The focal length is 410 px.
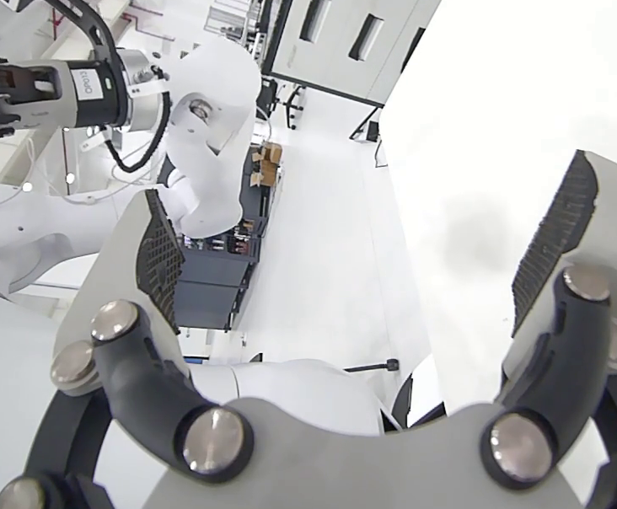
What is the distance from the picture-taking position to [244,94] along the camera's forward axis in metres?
0.403

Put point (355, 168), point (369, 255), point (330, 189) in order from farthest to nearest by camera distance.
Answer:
point (330, 189)
point (355, 168)
point (369, 255)

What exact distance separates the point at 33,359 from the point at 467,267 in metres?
0.447

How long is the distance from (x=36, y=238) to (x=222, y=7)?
6176mm

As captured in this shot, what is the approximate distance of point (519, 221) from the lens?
380mm

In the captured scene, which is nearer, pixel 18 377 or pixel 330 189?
pixel 18 377

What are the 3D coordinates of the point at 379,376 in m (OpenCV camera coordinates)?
(0.317, 0.543, 1.937)

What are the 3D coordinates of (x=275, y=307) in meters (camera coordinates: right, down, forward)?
(-0.297, 0.454, 3.912)

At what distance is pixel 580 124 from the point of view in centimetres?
31.2

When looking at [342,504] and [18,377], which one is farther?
[18,377]

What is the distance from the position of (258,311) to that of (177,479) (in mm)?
4475

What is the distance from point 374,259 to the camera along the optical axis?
212.0 cm

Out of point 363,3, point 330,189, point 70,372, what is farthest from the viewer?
point 330,189

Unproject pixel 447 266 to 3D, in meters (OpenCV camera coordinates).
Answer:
(0.168, 0.018, 0.496)

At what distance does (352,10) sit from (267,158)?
363.6 centimetres

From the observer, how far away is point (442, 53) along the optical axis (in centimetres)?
55.5

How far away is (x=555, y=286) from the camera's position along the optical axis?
74 mm

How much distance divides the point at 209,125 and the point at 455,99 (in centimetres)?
32.3

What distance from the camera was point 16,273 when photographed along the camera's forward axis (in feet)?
1.890

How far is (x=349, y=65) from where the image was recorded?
0.939 m

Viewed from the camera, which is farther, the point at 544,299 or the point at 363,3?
the point at 363,3

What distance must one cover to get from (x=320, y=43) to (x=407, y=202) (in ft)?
1.713

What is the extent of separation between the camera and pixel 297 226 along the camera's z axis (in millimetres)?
3614
